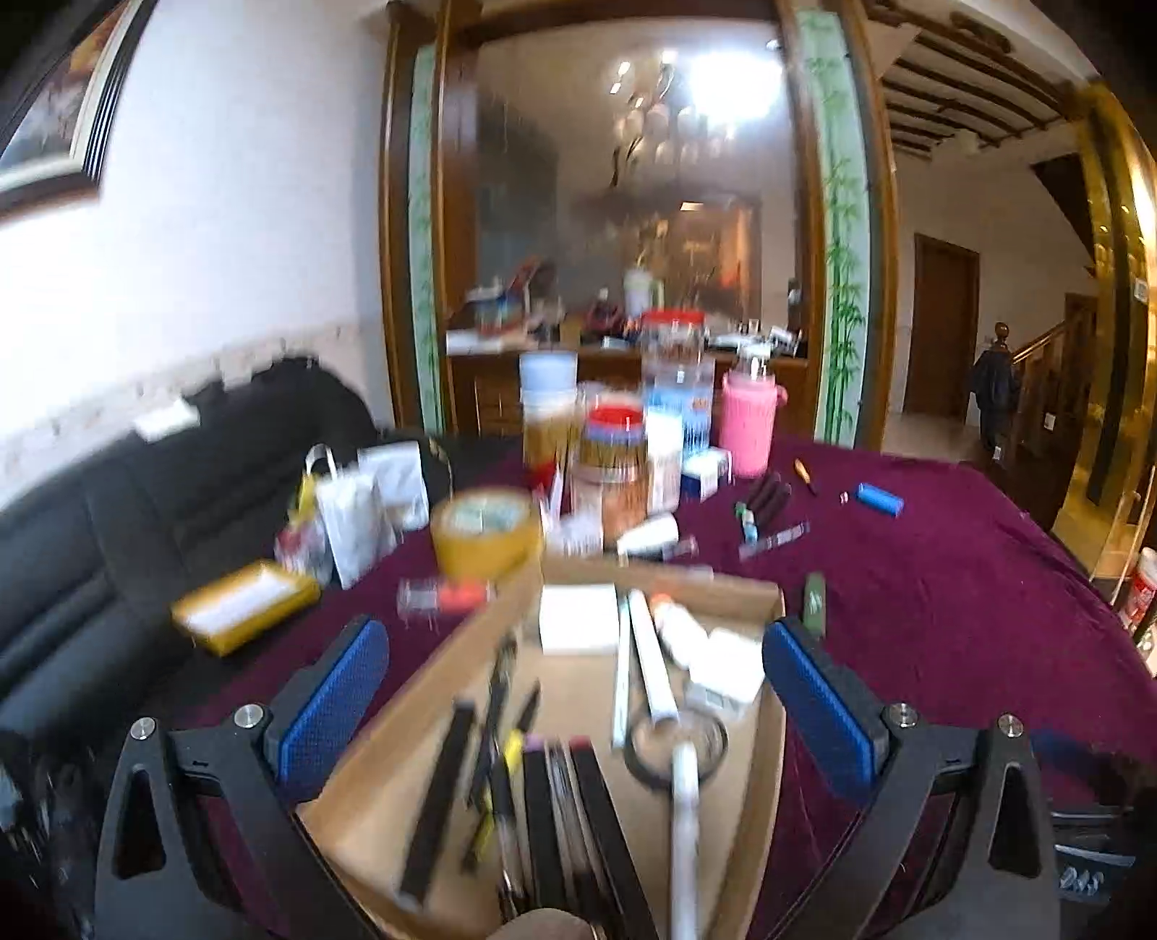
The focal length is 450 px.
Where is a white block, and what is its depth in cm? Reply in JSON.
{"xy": [578, 617], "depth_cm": 31.7}
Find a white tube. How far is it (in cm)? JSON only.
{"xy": [651, 662], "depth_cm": 26.0}
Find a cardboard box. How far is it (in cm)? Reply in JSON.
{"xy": [578, 723], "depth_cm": 24.8}
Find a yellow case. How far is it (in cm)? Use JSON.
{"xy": [245, 607], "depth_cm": 72.6}
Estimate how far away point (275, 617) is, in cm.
73.6
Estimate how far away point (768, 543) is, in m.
0.436
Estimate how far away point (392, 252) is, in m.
1.403
